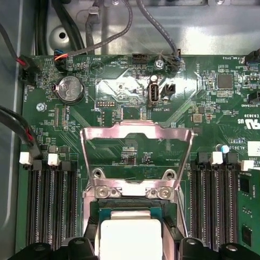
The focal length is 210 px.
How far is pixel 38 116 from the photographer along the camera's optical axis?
0.17 meters

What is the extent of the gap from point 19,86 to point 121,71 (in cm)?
8.3

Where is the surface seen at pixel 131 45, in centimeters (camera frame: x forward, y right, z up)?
(18.9, 0.2, 7.4)

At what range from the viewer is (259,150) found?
0.550 ft

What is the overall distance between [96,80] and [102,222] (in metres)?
0.11

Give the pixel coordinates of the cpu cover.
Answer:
(136, 132)

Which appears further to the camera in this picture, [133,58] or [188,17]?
[188,17]

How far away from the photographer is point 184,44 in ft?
0.62

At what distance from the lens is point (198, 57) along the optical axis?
6.90 inches

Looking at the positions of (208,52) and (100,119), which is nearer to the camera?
(100,119)

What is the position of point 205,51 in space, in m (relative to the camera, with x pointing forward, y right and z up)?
(0.190, 0.066, 0.069)

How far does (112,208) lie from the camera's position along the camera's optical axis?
152 mm

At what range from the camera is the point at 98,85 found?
0.17 m

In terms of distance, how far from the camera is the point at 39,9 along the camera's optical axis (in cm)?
19.4

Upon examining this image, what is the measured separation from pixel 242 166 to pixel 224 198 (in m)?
0.03

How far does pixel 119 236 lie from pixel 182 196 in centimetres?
5.7

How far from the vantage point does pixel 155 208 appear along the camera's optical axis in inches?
5.89

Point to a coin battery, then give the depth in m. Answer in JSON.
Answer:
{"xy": [70, 88], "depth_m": 0.166}
